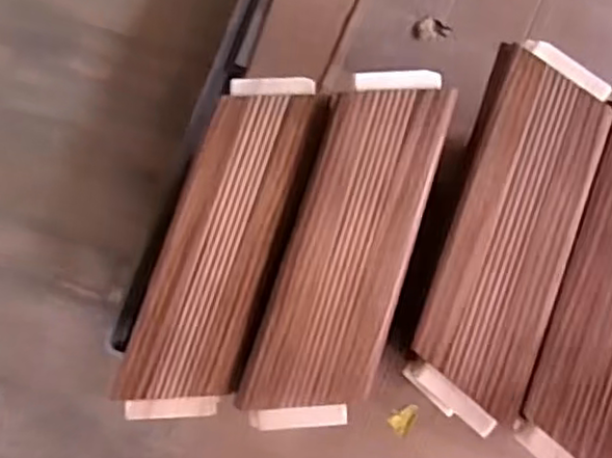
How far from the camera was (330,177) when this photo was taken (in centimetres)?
69.9

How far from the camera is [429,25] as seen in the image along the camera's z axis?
105.7 centimetres

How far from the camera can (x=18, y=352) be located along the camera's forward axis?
1.220m

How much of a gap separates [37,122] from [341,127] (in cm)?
75.9

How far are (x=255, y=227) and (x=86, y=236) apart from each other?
62.9cm

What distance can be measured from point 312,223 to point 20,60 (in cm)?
84.2

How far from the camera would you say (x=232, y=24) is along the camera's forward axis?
1.094 m

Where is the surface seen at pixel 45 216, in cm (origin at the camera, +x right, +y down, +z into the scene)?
(-45.7, -2.1, 123.2)

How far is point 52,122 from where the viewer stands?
1.251 m

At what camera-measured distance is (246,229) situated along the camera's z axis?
0.720 metres

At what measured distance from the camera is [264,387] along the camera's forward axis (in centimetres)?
67.9

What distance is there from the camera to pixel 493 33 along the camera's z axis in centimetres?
104.5

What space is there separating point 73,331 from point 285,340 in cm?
67.2

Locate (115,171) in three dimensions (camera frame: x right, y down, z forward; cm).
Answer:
(-34.3, -10.3, 126.3)

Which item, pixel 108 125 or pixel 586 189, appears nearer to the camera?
pixel 586 189

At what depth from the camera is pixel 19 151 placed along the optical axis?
125.2 cm

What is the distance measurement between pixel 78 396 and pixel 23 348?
12.6cm

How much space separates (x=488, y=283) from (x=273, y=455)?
47.3 cm

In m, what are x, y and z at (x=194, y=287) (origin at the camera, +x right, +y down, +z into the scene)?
(-0.115, 0.061, 0.719)

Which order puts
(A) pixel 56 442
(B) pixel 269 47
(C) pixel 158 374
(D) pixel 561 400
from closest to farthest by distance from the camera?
(D) pixel 561 400 → (C) pixel 158 374 → (B) pixel 269 47 → (A) pixel 56 442

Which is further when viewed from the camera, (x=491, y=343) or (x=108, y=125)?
(x=108, y=125)

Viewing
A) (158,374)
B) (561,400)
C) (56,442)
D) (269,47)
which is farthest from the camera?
(56,442)

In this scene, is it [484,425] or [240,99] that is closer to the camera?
[484,425]
